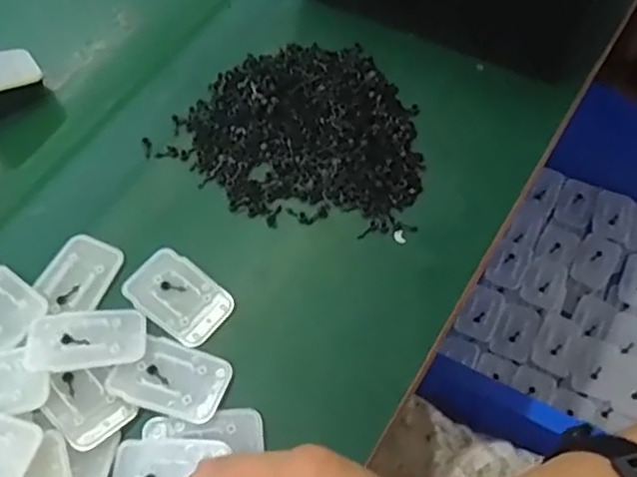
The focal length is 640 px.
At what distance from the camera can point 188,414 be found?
0.380 m

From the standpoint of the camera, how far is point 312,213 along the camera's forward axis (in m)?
0.453

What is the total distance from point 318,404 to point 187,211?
165mm

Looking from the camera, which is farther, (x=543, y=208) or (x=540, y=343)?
(x=543, y=208)

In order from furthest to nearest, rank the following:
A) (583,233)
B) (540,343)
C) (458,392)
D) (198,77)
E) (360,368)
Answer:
(583,233) → (540,343) → (458,392) → (198,77) → (360,368)

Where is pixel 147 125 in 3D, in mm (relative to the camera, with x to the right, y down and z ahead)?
(-130, -86, 488)

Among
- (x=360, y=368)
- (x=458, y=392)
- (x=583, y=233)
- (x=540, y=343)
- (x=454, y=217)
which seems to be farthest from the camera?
(x=583, y=233)

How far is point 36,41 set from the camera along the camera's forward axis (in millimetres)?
760

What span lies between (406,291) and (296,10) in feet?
0.885

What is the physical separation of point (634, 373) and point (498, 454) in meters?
0.287

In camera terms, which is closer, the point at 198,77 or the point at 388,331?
the point at 388,331

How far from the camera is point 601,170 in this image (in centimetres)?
80.3

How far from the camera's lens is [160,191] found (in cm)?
46.3

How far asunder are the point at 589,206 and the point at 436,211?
428mm

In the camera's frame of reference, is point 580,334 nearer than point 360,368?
No

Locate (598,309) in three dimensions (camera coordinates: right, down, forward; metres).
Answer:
(0.321, 0.082, 0.736)

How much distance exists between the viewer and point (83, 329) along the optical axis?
39.6cm

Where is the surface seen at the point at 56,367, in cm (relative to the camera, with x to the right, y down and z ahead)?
(-15.6, 7.7, 38.1)

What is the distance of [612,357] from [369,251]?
0.408m

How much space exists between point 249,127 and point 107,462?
25.1 centimetres

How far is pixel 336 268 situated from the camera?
1.425 ft

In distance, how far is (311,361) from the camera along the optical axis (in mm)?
406

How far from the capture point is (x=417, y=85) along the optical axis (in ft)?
1.673
